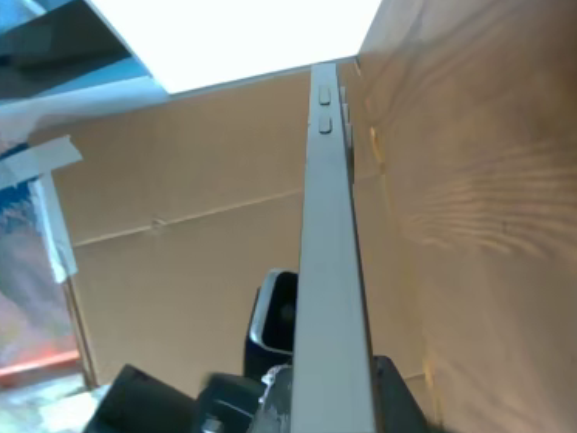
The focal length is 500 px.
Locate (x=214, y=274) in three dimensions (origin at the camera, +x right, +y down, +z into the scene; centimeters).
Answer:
(-13.0, 10.3, 90.5)

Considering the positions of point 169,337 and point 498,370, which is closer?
point 498,370

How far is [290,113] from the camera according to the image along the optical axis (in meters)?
0.91

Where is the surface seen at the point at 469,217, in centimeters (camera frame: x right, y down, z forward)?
(20.3, 0.1, 55.1)

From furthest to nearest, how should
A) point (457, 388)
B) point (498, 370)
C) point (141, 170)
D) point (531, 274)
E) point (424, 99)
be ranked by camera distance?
point (141, 170), point (457, 388), point (424, 99), point (498, 370), point (531, 274)

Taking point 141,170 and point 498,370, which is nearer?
point 498,370

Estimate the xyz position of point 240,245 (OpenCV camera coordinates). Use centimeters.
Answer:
(-8.4, 5.1, 90.6)

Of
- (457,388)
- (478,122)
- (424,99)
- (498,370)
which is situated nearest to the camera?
(478,122)

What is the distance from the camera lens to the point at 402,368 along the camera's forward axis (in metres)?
0.91

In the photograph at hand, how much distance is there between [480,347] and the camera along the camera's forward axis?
607mm

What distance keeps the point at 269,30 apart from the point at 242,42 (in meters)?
0.05

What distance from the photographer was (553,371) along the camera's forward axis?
1.424ft

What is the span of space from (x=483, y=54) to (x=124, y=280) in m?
0.70

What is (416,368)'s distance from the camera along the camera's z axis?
0.91 metres

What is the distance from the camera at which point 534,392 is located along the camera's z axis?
48.4 centimetres

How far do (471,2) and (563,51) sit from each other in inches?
5.42

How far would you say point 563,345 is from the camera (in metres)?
0.41

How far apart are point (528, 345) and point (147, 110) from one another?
700 mm

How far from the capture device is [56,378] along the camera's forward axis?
2.986 ft

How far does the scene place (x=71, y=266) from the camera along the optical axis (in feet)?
2.93

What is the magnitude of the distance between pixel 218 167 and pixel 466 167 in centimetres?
48.7

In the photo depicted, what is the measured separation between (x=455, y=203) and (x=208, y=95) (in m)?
0.50

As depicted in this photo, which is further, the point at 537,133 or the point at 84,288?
the point at 84,288
